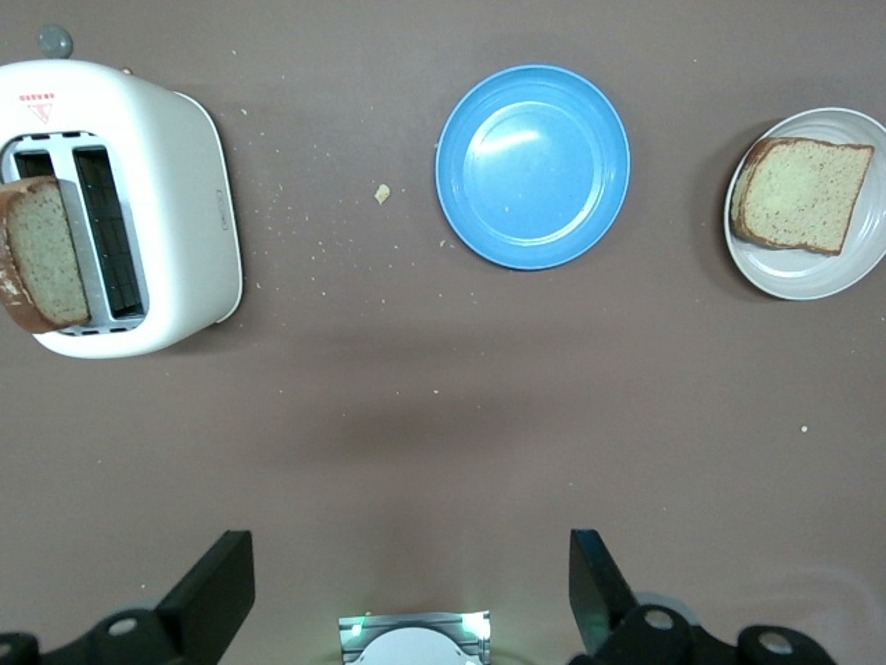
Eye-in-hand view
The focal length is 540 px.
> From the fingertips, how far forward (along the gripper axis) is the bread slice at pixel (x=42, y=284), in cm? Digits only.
21.1
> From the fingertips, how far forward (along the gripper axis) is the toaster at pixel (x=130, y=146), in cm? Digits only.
24.4
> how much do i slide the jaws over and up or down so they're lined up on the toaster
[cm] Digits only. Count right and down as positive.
-22.3, -18.3
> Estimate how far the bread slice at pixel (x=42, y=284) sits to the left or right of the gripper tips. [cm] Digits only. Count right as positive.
-27.1
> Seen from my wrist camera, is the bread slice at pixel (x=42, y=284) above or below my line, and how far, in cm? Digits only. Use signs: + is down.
-8.1
